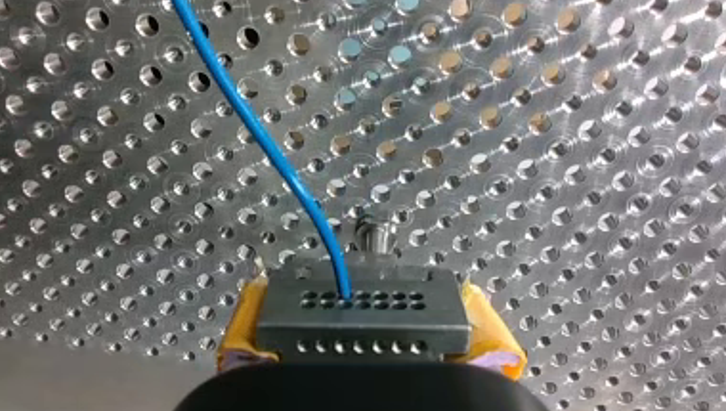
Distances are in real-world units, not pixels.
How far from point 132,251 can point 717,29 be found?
266mm

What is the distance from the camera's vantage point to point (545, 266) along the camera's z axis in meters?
0.269

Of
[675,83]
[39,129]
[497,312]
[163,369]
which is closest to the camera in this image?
[675,83]

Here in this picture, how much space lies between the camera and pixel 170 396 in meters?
0.323

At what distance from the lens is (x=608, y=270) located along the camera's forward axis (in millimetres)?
268

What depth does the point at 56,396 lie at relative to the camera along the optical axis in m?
0.329

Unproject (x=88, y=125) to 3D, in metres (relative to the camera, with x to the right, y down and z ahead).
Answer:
(-0.119, -0.035, 0.250)

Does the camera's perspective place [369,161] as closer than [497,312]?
Yes

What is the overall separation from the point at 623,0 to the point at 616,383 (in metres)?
0.191

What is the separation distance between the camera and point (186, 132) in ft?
0.815

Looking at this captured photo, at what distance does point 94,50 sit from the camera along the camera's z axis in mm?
235

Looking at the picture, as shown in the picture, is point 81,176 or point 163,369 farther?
point 163,369

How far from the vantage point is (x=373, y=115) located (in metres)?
0.240

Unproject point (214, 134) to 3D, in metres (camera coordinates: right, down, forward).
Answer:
(-0.064, -0.031, 0.248)

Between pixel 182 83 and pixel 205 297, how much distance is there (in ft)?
0.360

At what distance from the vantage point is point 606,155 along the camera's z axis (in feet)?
0.795

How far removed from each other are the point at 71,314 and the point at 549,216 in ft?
0.807

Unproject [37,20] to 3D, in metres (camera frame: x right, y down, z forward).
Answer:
(-0.130, -0.074, 0.230)

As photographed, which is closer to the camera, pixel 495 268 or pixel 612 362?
pixel 495 268

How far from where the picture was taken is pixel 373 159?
0.250 meters

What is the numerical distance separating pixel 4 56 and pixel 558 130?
23.1 centimetres

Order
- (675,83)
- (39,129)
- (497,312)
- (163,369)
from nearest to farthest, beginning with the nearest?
(675,83)
(39,129)
(497,312)
(163,369)

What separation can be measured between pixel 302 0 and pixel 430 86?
0.060m
